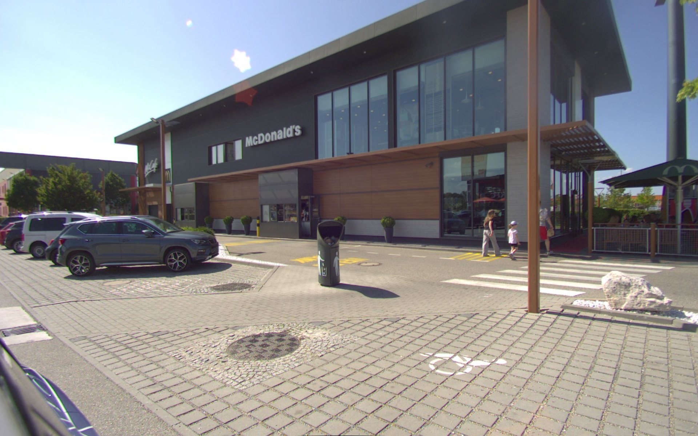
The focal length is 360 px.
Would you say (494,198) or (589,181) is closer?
(589,181)

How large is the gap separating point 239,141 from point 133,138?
15.5 meters

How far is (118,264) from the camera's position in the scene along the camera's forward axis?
10.2 metres

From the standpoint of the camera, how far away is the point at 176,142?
31.8m

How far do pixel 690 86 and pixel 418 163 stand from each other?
1356cm

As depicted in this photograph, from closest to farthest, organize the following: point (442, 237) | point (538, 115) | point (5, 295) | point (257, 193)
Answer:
point (538, 115)
point (5, 295)
point (442, 237)
point (257, 193)

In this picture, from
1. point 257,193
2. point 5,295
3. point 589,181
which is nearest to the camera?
point 5,295

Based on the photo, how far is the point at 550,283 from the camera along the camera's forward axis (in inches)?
296

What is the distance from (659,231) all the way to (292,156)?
16978 mm

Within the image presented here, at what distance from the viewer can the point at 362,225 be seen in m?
18.2

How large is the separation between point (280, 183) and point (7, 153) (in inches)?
2651

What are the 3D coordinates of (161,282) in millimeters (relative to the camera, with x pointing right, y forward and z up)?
(-4568, 9090, -1604)

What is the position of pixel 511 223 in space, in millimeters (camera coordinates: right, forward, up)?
(5133, 11105, -212)

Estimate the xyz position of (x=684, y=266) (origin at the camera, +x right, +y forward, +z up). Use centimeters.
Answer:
(891, 947, -125)

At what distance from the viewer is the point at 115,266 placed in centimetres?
1031

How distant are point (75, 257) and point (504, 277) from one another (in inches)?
442

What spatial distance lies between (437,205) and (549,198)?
4200 mm

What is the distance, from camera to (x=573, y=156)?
17689 mm

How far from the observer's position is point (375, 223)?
58.0ft

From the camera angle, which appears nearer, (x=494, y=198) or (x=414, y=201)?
(x=414, y=201)

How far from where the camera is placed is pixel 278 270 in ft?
31.6

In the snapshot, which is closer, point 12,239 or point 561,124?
point 561,124

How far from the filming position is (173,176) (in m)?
32.3
